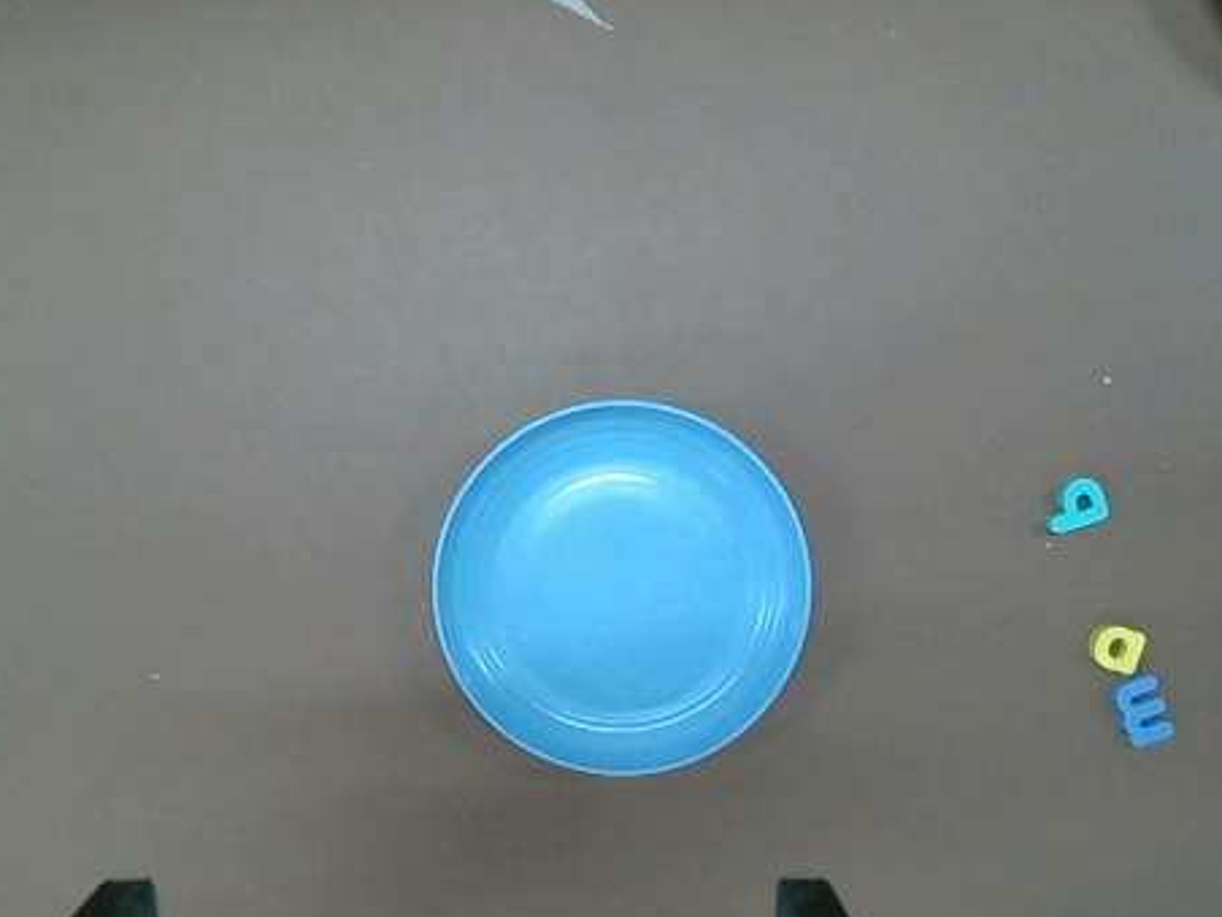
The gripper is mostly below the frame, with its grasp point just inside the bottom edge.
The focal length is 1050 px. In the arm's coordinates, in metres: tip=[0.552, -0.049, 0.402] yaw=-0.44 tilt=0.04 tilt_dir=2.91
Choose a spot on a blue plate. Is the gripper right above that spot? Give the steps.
Blue plate: pixel (620, 577)
Where the gripper would land: (545, 551)
Offset right in the picture ≈ 0.040 m
Offset up in the picture ≈ -0.014 m
Picture right, in the arm's axes = (cos(yaw), sin(yaw)) = (cos(-0.44), sin(-0.44)) = (0.905, -0.426)
Picture up, in the arm's axes = (-sin(yaw), cos(yaw)) = (0.426, 0.905)
Move = offset right × picture right + offset up × picture up = 0.040 × (0.905, -0.426) + (-0.014) × (0.426, 0.905) = (0.030, -0.030) m
New position = tip + move = (0.552, -0.049) + (0.030, -0.030) = (0.582, -0.079) m
Distance to move = √(0.030² + (-0.030)²) = 0.042 m
Lined up (within 0.02 m)? 0.042 ≥ 0.02, so no
